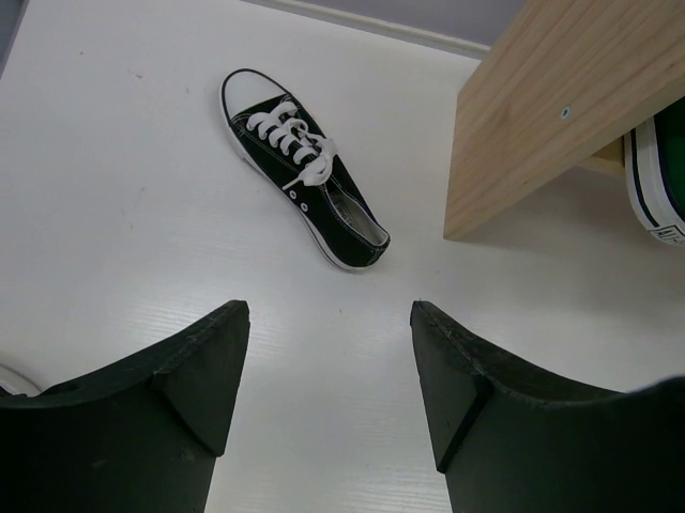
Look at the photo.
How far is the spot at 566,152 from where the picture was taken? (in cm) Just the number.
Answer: 28.5
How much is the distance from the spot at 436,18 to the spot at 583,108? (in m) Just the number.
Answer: 0.336
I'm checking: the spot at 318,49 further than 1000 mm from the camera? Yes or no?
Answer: no
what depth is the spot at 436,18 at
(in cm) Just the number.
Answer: 53.3
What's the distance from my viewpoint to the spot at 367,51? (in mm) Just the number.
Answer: 523
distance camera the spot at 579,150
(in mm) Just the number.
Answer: 276
